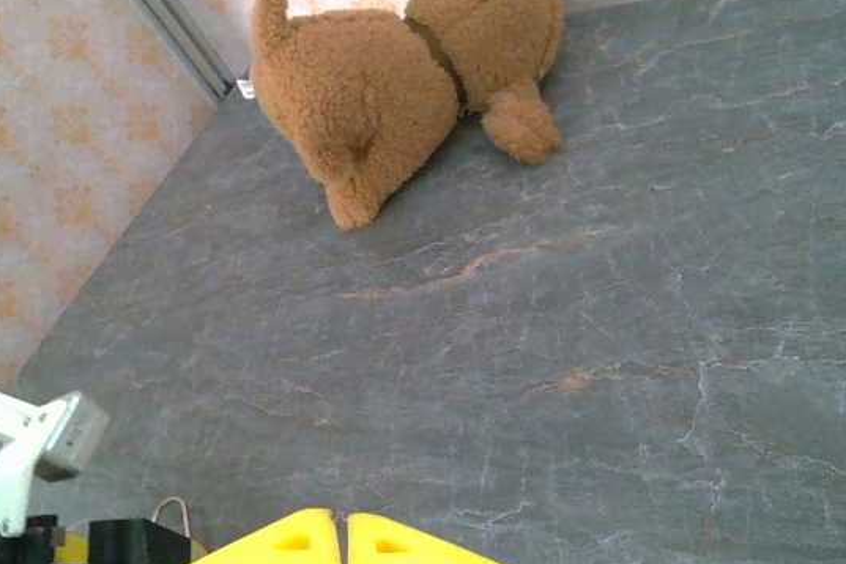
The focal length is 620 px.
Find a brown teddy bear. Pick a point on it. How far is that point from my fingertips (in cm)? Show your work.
Where the fingertips would meet: pixel (352, 543), depth ~ 9.3 cm
Brown teddy bear: pixel (366, 89), depth ~ 42.4 cm
Ahead = object depth - fingertip depth = 42.4 - 9.3 = 33.1 cm
Right of the fingertips ~ 1.1 cm
Down from the fingertips ~ -18.9 cm
Distance = sqrt(ahead**2 + right**2 + down**2) = sqrt(33.1**2 + 1.1**2 + (-18.9)**2) = 38.1 cm
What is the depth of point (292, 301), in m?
0.485
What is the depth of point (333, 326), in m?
0.445
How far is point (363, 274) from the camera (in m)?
0.462
